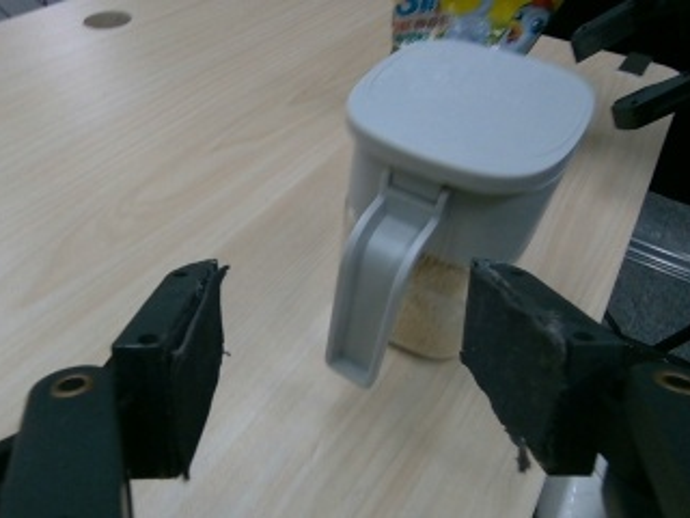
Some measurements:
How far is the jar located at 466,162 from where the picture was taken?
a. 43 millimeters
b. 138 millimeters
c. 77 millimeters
b
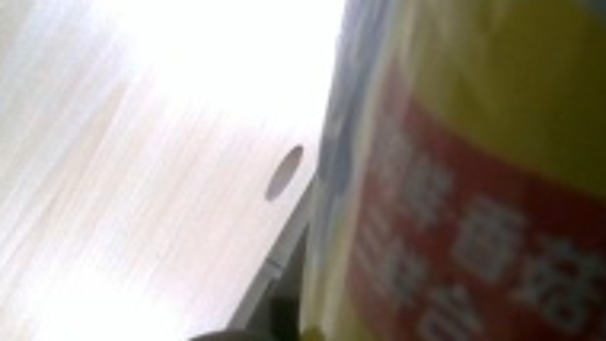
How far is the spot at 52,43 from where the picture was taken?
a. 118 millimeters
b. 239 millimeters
b
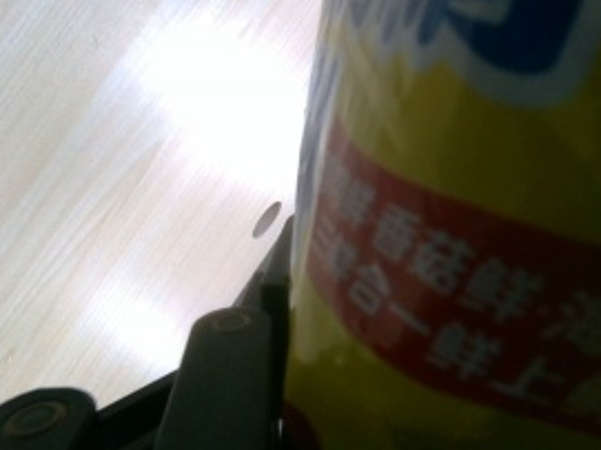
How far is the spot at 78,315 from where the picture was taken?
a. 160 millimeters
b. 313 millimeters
b
